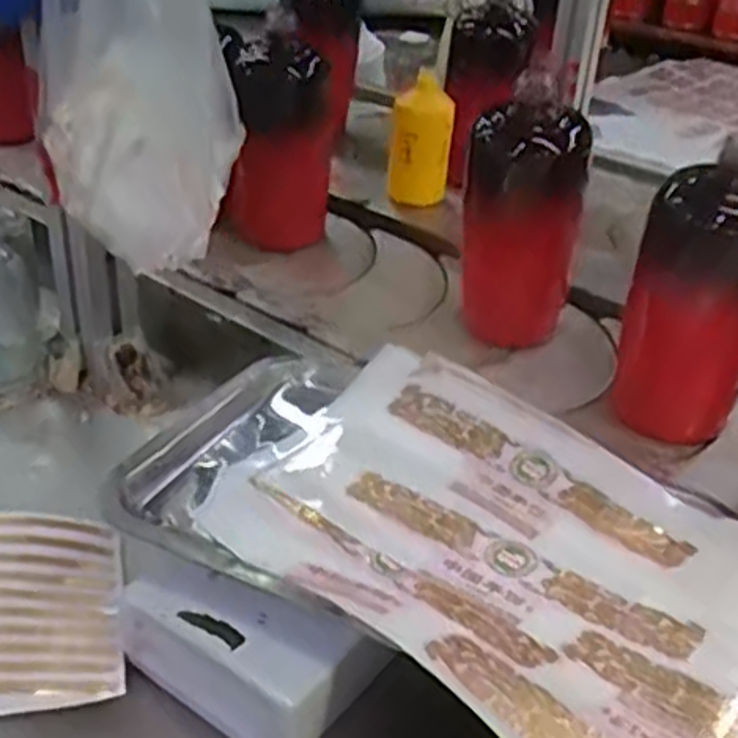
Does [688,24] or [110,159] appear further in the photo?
[688,24]

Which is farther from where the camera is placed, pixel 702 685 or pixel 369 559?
pixel 369 559

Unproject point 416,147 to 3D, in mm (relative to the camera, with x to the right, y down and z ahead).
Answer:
(41, -195, 813)

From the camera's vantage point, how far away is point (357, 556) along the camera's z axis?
0.454 m

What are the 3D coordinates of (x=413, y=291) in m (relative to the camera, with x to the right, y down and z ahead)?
(0.035, -0.062, 0.744)

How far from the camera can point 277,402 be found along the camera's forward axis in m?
0.557

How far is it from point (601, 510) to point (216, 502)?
206 millimetres

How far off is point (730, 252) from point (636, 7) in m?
1.116

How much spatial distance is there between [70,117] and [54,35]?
4.2cm

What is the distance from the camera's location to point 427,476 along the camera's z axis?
0.515 meters

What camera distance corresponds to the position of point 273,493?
0.489 meters

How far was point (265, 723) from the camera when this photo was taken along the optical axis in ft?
1.287

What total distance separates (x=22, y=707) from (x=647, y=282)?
0.419 m

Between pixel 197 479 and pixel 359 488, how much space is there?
8.9 centimetres

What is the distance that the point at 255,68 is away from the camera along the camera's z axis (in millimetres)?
714

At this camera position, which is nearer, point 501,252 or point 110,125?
point 110,125

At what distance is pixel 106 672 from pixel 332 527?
129mm

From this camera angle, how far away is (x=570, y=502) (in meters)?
0.505

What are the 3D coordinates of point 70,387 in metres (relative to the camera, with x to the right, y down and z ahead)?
(-0.212, 0.013, 0.645)

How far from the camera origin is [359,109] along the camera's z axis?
109.2 cm

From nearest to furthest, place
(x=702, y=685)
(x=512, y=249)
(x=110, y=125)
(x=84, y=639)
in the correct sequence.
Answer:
(x=702, y=685) < (x=84, y=639) < (x=110, y=125) < (x=512, y=249)

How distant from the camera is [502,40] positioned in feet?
2.815

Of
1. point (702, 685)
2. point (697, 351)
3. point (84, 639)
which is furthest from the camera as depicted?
point (697, 351)
